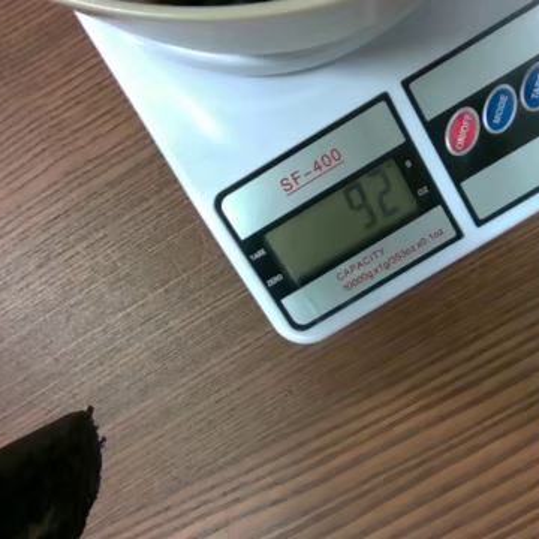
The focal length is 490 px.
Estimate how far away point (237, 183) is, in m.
0.160
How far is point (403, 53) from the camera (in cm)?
15.5
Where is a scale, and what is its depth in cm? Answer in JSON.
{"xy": [363, 163], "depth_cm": 16.1}
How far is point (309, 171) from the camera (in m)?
0.161
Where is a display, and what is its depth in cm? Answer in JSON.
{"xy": [373, 204], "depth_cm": 16.4}
